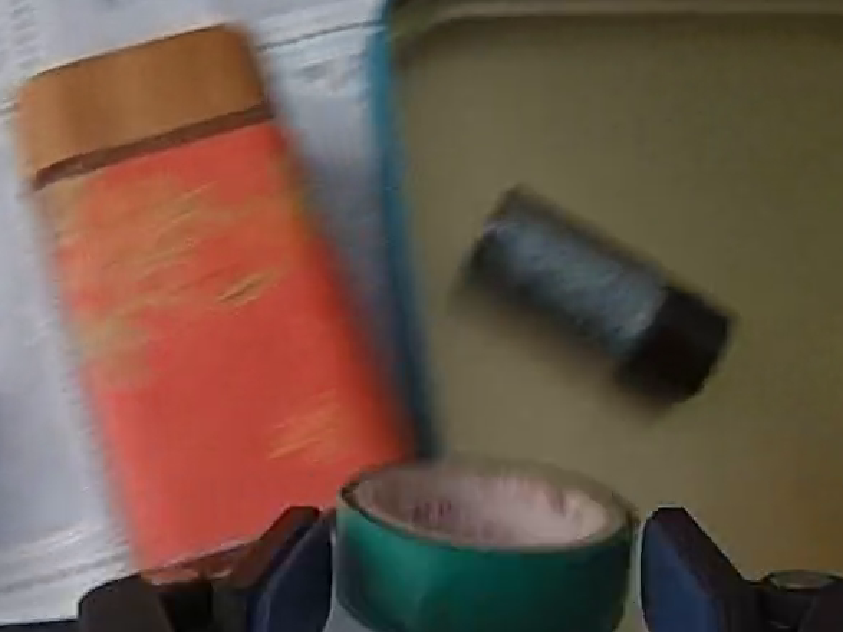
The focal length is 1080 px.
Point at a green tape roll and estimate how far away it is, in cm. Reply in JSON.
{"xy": [510, 588], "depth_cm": 13.4}
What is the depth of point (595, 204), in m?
0.315
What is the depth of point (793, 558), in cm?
28.5
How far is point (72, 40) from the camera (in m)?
0.308
